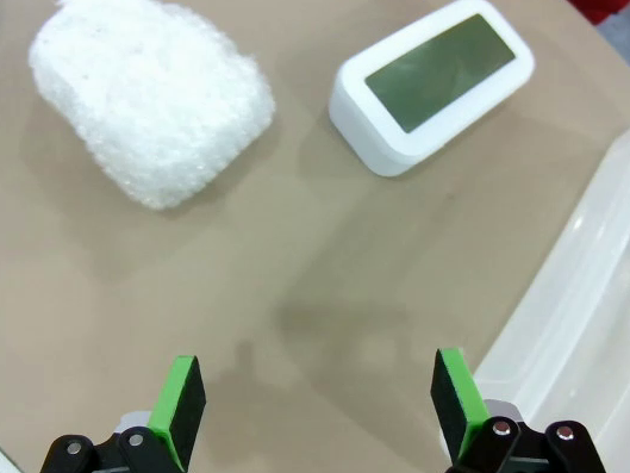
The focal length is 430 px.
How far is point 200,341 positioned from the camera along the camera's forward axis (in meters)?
0.250

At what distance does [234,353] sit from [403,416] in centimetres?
11.4

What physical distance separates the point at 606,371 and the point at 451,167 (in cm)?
20.7

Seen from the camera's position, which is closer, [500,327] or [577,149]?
[500,327]

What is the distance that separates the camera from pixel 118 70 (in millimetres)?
201

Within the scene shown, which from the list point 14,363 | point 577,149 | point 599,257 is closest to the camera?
point 599,257

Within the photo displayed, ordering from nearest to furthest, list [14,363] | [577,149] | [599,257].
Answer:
1. [599,257]
2. [14,363]
3. [577,149]

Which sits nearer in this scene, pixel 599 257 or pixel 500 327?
pixel 599 257

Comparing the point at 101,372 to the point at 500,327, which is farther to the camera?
the point at 500,327

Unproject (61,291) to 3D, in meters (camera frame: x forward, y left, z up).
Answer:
(0.243, 0.161, -0.035)

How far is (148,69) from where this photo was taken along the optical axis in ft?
0.663

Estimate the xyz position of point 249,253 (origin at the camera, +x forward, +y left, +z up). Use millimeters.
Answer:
(261, 40, -10)

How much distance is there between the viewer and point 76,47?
206 millimetres

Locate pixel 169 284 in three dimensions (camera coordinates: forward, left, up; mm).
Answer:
(252, 88, -29)

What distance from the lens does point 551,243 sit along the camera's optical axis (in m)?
0.287

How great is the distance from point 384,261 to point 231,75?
14.4 cm

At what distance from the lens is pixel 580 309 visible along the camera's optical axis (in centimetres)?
18.1

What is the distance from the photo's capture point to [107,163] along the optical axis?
202mm

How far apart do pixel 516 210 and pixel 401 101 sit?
121 mm

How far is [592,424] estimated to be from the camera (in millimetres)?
272

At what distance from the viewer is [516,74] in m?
0.251

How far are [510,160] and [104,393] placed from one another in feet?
1.046

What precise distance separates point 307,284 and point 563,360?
5.99 inches
